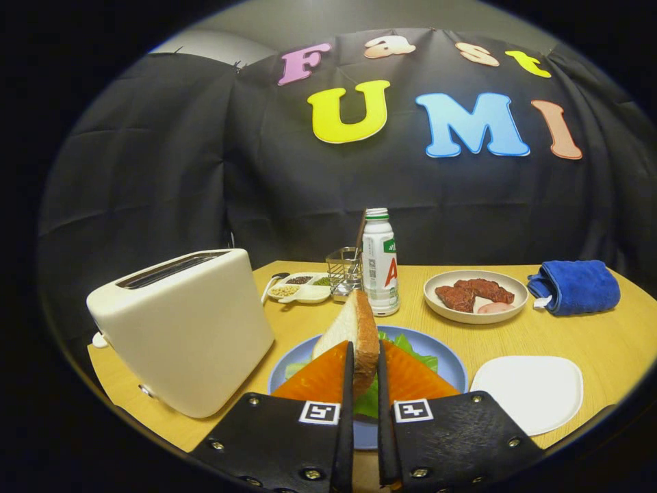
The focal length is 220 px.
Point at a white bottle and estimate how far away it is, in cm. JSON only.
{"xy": [378, 240], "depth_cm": 34.8}
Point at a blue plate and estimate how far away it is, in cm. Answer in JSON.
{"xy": [427, 344], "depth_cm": 24.4}
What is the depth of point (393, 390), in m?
0.079
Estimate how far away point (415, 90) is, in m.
0.544
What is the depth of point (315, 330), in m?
0.335
